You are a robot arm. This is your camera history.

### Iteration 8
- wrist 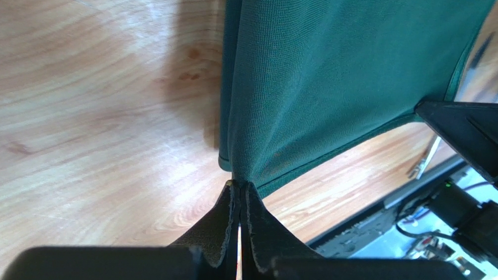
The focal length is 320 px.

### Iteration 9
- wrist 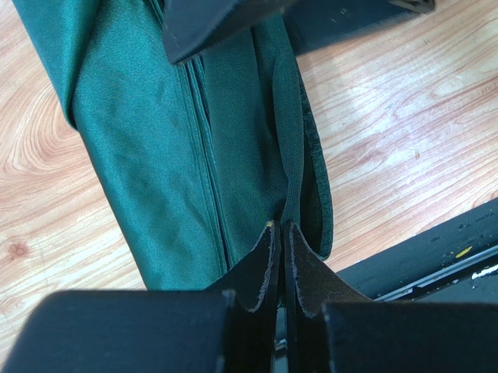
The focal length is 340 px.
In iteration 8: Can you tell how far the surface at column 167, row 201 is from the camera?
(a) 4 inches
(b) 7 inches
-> (b)
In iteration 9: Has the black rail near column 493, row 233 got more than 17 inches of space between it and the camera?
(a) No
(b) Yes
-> (a)
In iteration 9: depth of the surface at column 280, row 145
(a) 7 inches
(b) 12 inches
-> (a)
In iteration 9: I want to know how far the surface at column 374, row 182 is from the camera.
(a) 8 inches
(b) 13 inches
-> (a)
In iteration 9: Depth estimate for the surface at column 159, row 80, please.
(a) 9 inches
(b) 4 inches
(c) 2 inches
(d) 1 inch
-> (a)
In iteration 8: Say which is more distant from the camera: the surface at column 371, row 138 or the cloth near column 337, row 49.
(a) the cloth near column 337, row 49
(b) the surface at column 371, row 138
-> (b)
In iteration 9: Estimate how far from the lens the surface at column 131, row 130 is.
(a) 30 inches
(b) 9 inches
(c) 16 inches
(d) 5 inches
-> (b)
